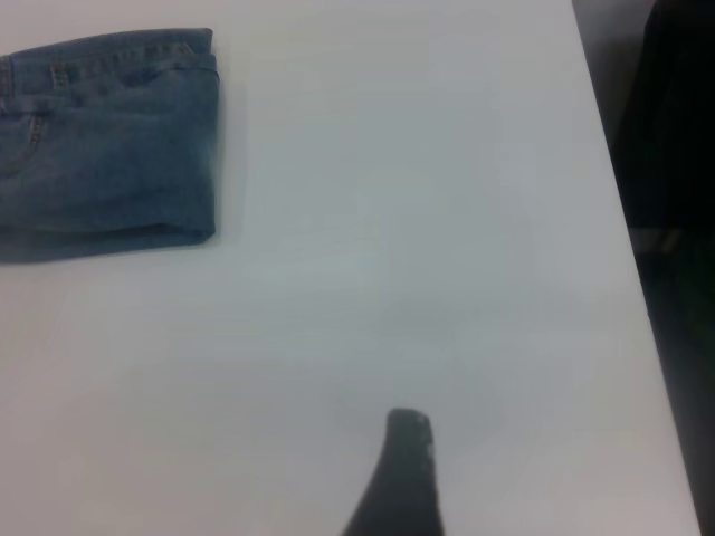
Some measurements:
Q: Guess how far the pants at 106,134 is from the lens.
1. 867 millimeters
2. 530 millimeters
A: 2
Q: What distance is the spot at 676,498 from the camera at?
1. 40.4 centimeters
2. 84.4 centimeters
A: 1
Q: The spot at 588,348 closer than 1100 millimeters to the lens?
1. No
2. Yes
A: 2
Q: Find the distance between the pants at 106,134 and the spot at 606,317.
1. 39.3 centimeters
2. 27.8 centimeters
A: 1
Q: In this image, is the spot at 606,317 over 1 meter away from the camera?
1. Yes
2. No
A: 2
